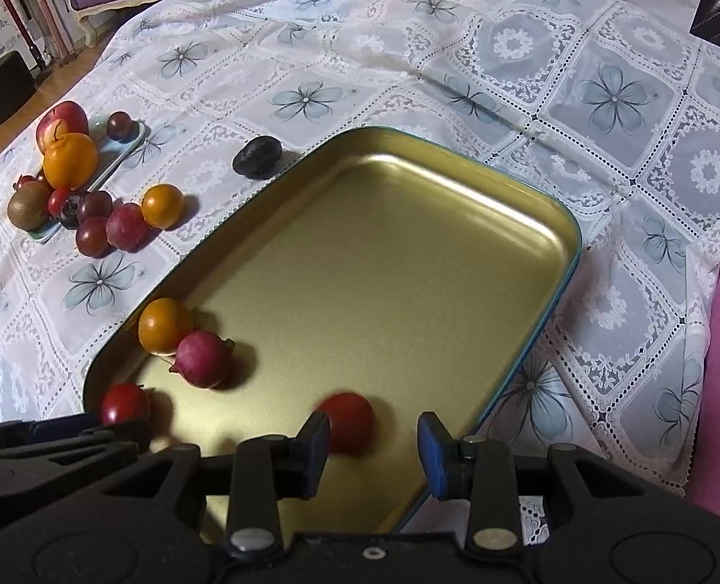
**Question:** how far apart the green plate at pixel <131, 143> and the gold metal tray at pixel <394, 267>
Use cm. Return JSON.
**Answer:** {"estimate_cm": 35.2}

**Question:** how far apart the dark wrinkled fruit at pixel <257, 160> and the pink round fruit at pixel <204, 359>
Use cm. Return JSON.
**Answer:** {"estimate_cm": 17.1}

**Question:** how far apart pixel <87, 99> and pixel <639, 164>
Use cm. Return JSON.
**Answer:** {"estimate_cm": 74.2}

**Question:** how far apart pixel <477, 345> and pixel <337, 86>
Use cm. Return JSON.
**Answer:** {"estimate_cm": 31.6}

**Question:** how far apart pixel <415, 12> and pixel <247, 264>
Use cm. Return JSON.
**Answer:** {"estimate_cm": 36.6}

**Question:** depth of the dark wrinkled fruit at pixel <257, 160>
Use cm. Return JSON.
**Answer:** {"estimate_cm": 31.7}

